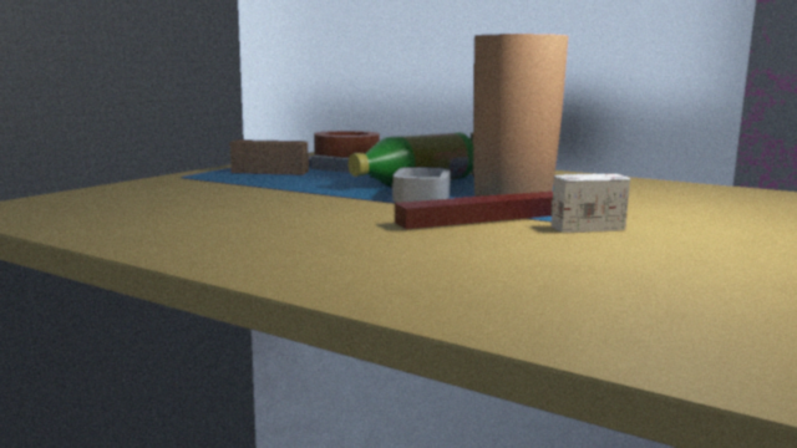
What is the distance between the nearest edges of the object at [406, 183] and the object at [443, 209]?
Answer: around 7 centimetres
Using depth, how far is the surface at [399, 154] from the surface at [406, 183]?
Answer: around 9 centimetres
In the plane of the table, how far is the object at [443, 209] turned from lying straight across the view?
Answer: around 23 deg
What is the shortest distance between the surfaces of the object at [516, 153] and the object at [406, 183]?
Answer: around 3 centimetres
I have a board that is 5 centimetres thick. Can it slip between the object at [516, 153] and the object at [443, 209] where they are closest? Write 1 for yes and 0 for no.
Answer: 0
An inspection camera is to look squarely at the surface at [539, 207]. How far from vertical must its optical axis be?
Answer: around 90 deg
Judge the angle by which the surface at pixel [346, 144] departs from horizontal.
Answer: around 90 deg
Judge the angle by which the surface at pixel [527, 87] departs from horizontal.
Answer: around 88 deg
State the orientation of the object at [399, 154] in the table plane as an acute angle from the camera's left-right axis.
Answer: around 37 deg
